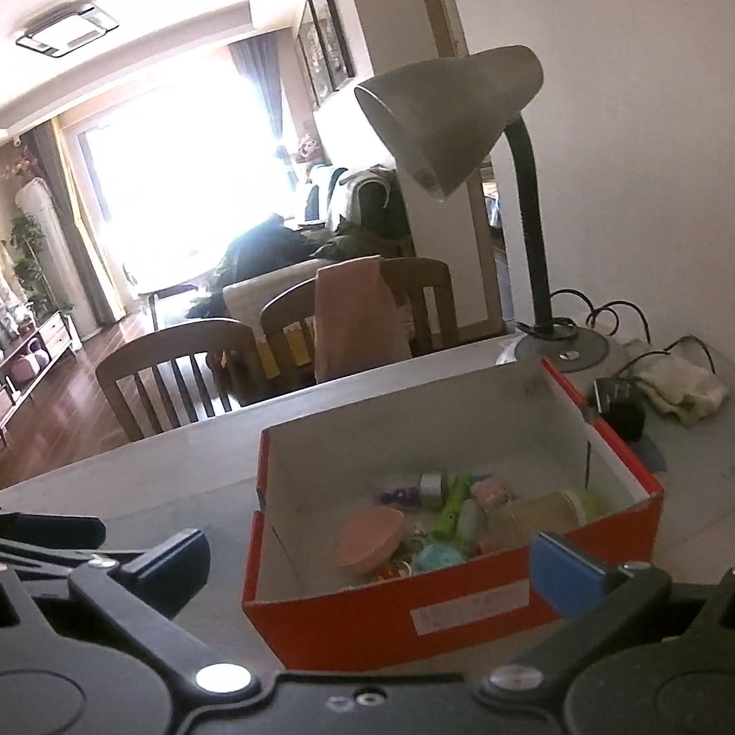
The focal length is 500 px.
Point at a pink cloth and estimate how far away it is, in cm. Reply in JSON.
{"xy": [362, 332], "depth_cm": 109.7}
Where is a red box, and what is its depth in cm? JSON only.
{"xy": [514, 423], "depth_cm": 46.2}
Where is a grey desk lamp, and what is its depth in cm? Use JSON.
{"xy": [440, 115], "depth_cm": 33.7}
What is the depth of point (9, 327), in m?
3.19
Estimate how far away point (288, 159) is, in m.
4.13
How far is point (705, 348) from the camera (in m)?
0.55
